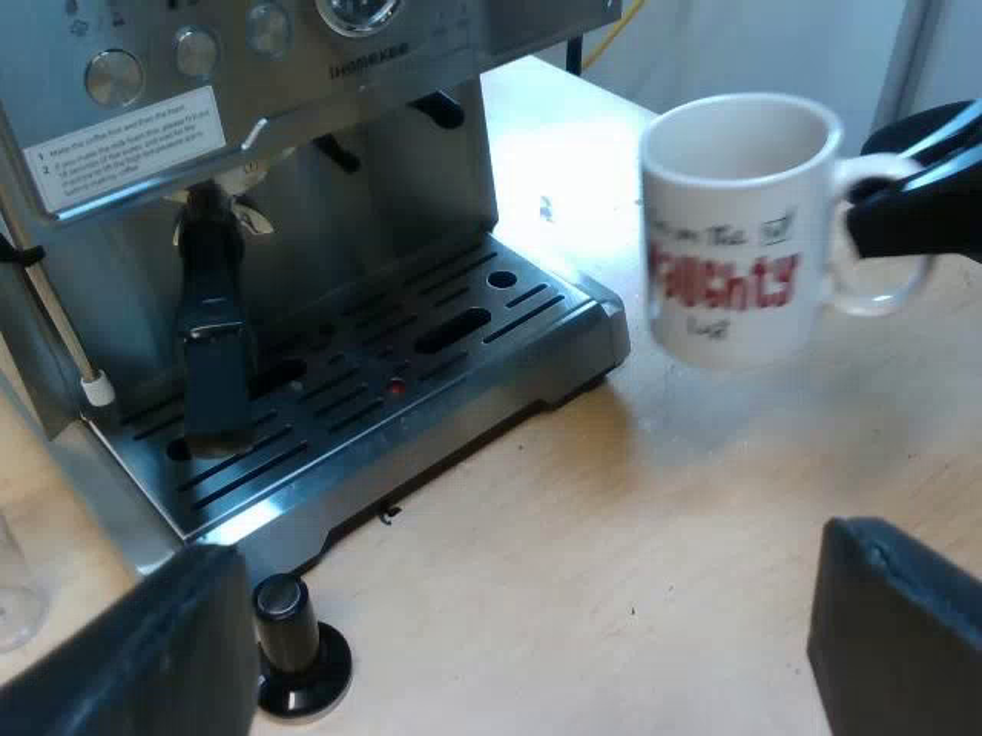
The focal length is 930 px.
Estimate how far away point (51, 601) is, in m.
0.480
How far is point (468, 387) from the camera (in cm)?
52.1
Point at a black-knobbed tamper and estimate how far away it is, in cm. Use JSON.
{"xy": [292, 644], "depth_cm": 41.0}
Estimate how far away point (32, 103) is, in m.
0.298
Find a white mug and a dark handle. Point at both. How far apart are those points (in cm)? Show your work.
White mug: at (737, 229), depth ≈ 36.8 cm
Dark handle: at (207, 353), depth ≈ 32.9 cm
Gap in the image plane ≈ 20.3 cm
Depth gap = 36.8 − 32.9 = 3.9 cm
Straight-line distance = √(gap in the image plane² + depth gap²) = √(20.3² + 3.9²) = 20.7 cm
